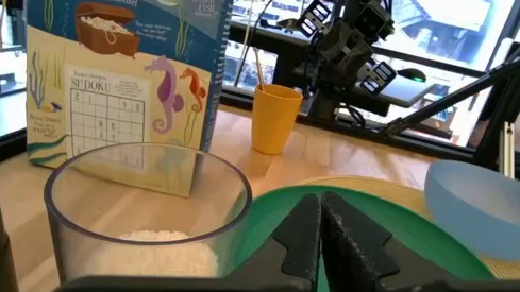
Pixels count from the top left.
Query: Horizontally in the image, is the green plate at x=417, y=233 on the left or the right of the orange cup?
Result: right
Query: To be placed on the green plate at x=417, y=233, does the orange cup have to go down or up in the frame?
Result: down
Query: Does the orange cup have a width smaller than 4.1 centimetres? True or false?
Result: false
